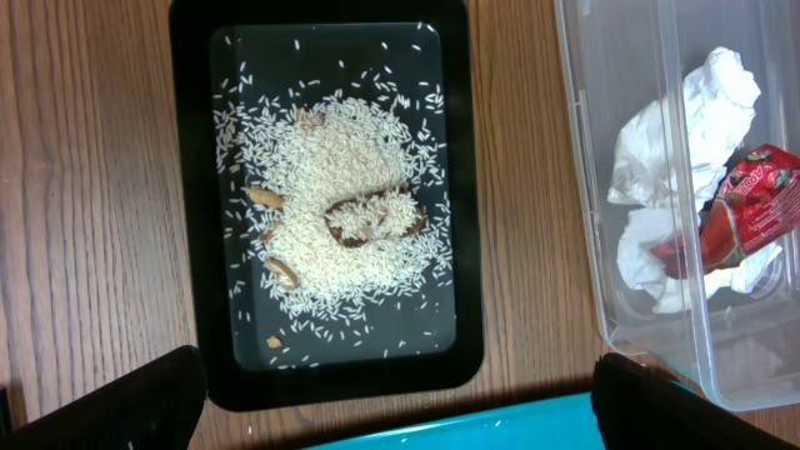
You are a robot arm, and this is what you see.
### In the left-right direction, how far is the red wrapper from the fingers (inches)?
right: 10.4 inches

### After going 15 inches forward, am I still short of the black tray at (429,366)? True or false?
false

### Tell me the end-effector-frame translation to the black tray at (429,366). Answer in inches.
right: 0.8 inches, down: 6.4 inches and forward: 6.4 inches

